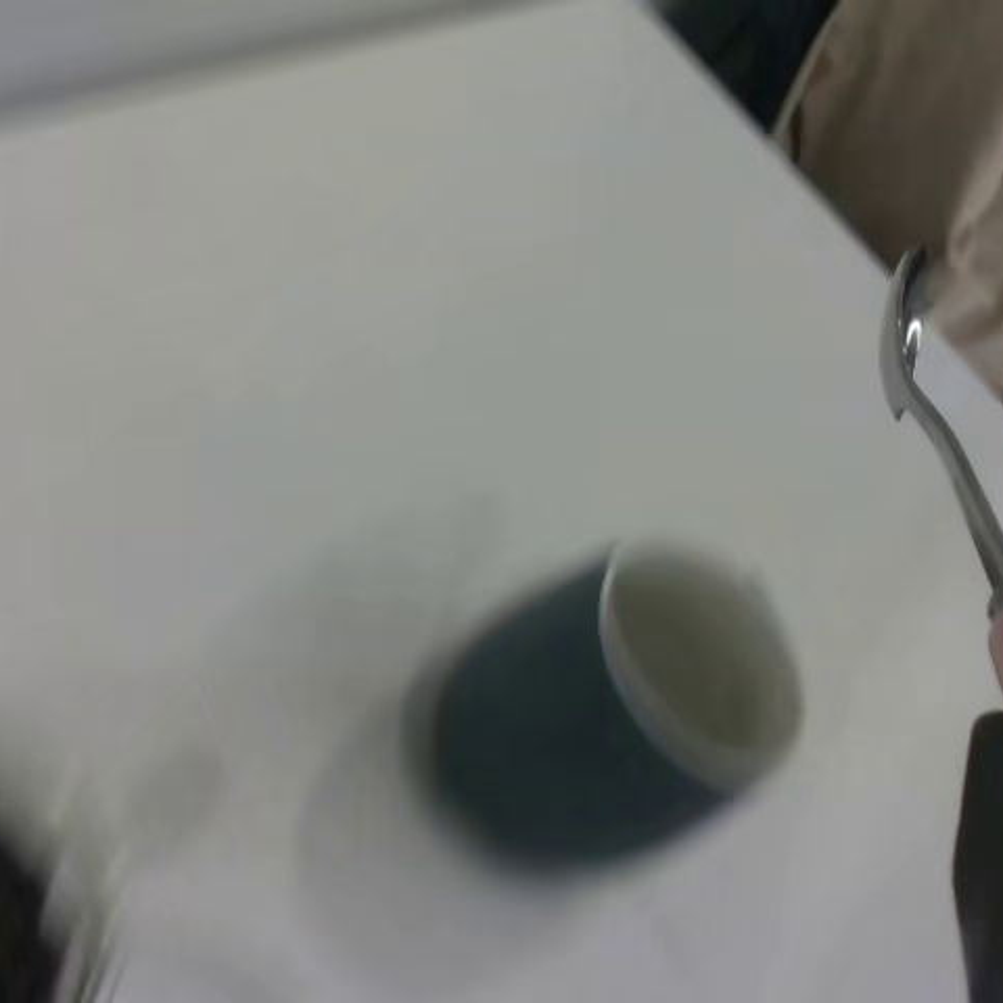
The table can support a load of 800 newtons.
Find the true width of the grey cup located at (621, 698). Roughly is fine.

The grey cup located at (621, 698) measures 8 cm across.

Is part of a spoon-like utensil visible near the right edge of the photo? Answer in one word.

Yes

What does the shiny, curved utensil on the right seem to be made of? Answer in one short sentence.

It seems to be made of metal.

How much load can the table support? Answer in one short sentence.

The table can support 800 newtons.

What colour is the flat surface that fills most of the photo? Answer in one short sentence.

The surface is a pale greyish white.

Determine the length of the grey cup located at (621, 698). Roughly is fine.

From one end to the other, the grey cup located at (621, 698) is roughly 11 cm.

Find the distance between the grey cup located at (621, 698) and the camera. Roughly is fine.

The distance from the camera to the grey cup located at (621, 698) comes out to 33 cm.

